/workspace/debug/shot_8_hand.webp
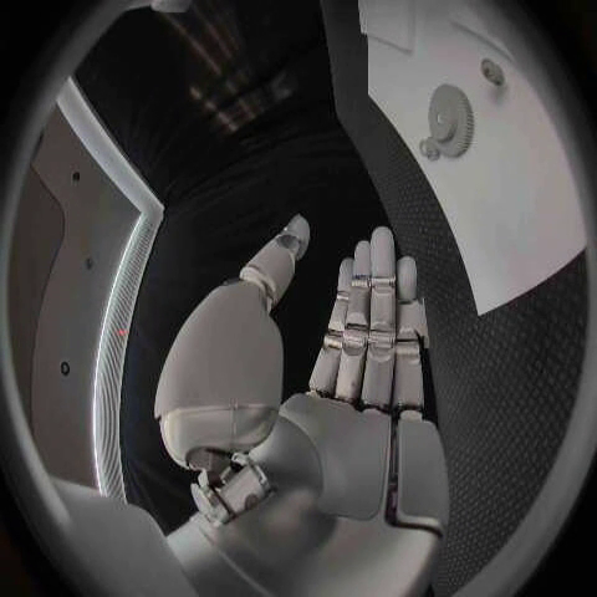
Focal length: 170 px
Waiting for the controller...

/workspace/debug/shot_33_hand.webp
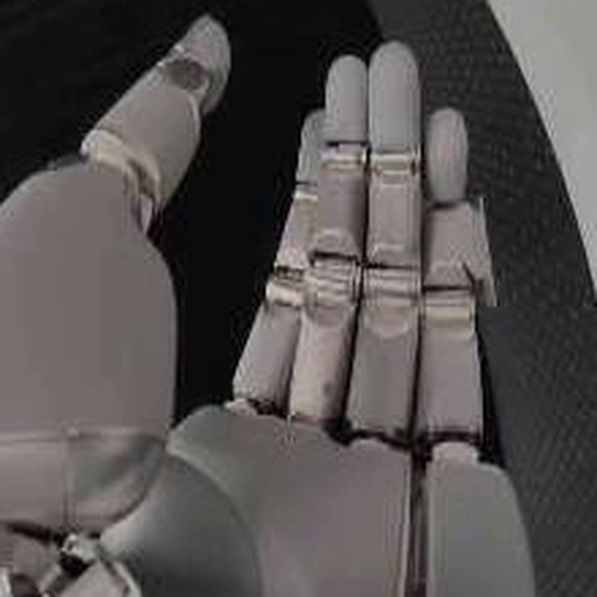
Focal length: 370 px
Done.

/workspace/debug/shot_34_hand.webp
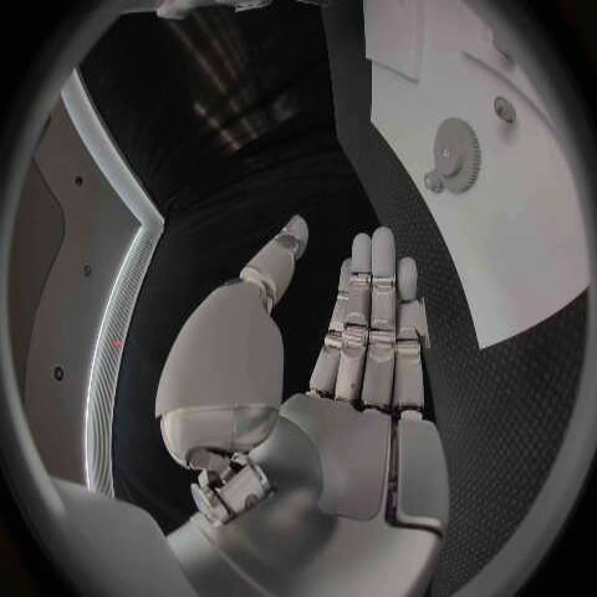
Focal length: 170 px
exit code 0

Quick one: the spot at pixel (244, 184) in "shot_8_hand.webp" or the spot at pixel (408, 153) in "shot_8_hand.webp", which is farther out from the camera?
The spot at pixel (244, 184) in "shot_8_hand.webp"
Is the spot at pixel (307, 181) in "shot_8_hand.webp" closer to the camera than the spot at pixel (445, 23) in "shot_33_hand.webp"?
No
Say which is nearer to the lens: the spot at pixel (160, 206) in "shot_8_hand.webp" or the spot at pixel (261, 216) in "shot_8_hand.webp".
The spot at pixel (261, 216) in "shot_8_hand.webp"
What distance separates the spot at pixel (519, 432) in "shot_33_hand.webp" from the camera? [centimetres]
26.7 centimeters
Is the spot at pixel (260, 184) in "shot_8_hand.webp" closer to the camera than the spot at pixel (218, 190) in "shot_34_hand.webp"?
Yes
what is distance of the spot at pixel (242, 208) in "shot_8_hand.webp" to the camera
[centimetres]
104.3 centimeters
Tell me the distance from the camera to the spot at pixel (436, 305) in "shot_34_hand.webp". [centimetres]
20.7 centimeters
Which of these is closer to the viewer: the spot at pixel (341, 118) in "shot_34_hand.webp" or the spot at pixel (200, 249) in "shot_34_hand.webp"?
The spot at pixel (341, 118) in "shot_34_hand.webp"
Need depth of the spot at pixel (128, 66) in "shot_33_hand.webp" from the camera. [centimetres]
83.5 centimeters
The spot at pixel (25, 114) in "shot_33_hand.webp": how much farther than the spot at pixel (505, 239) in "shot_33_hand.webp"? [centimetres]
56.5 centimeters
